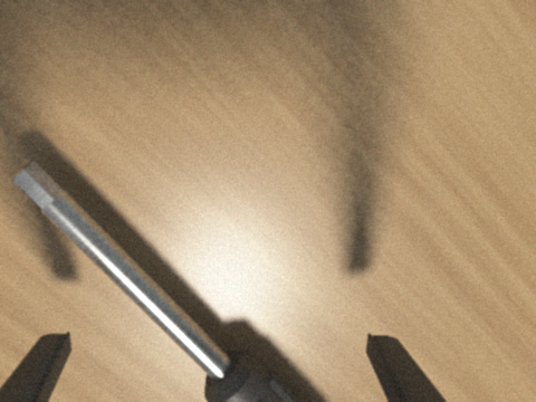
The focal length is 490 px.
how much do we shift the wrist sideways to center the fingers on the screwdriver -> 0.1 cm to the right.
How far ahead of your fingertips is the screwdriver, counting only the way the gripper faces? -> 0.5 cm.
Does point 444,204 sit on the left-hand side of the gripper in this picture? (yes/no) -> No.
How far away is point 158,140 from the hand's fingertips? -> 5.2 cm.
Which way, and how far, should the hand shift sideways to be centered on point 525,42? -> 7.3 cm to the right.
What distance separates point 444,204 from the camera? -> 13.1 cm.
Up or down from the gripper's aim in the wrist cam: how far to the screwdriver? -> 1.2 cm down.
